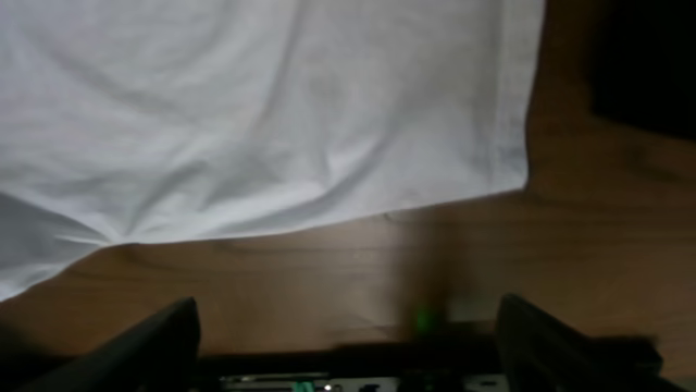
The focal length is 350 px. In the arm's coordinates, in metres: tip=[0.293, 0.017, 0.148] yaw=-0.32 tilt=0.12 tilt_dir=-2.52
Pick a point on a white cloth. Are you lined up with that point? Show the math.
White cloth: pixel (213, 119)
Spot straight below the gripper: (364, 125)
Gap right in the picture ~ -0.103 m
Gap up in the picture ~ 0.000 m
Picture right, in the arm's axes = (cos(yaw), sin(yaw)) = (cos(-0.32), sin(-0.32)) = (0.949, -0.315)
Picture up, in the arm's axes = (-sin(yaw), cos(yaw)) = (0.315, 0.949)
Move = gap right * picture right + gap up * picture up = -0.103 * (0.949, -0.315) + 0.000 * (0.315, 0.949) = (-0.098, 0.032) m
Goal = tip + move = (0.293, 0.017) + (-0.098, 0.032) = (0.195, 0.049) m
Distance to move = sqrt((-0.098)**2 + 0.032**2) = 0.103 m
Lined up (within 0.02 m)? 0.103 >= 0.02, so no
